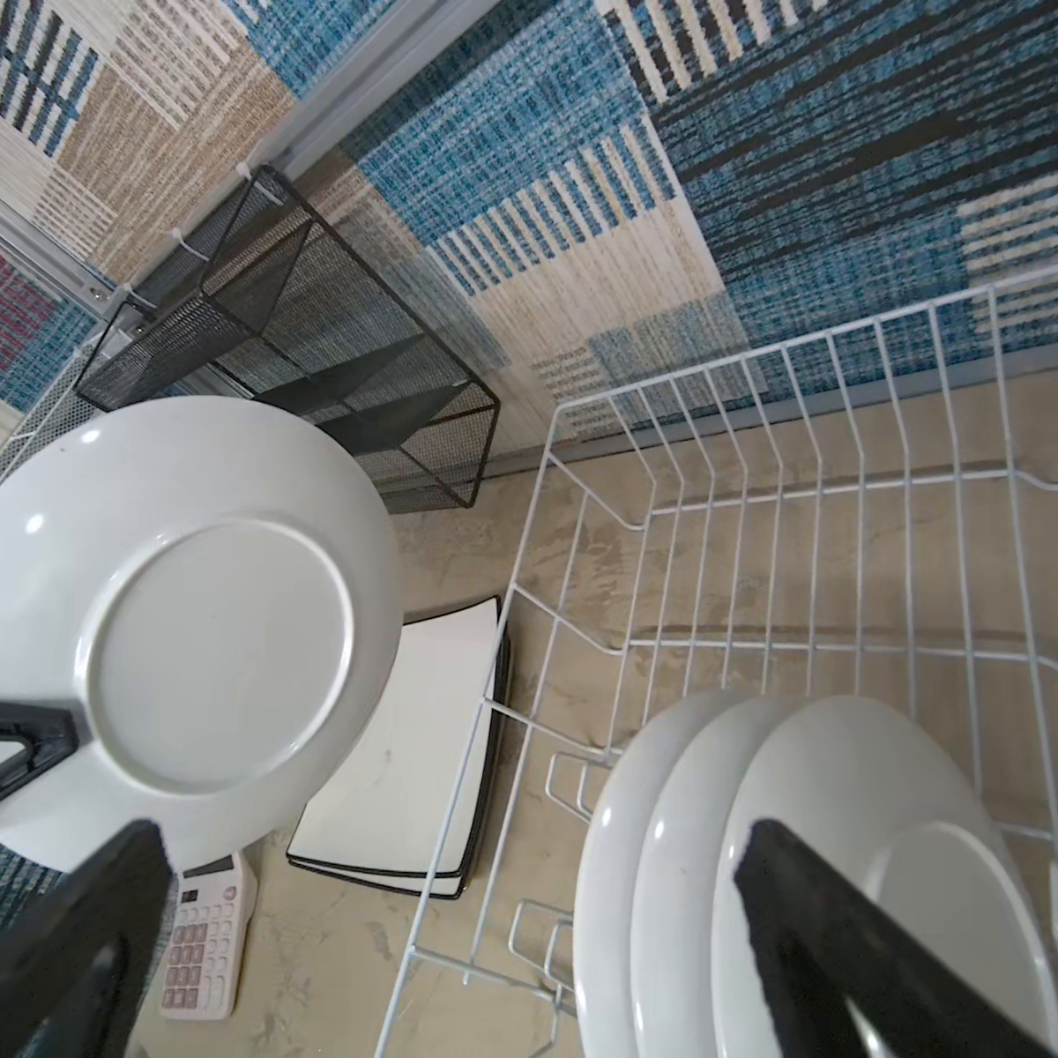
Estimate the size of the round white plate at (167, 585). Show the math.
Real span ≈ 17.2 cm
Edges: (78, 428), (257, 837)
Span in the image = √((257 − 78)² + (837 − 428)²) = 446 px
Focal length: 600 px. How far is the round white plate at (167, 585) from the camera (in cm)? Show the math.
Depth = focal length × real span ÷ span in the image = 600 × 17.2 ÷ 446 = 23.1 cm
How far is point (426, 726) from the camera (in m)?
0.540
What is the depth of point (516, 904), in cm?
43.8
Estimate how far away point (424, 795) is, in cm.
50.3
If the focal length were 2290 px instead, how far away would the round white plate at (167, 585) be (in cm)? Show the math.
Depth = focal length × real span ÷ span in the image = 2290 × 17.2 ÷ 446 = 88.3 cm
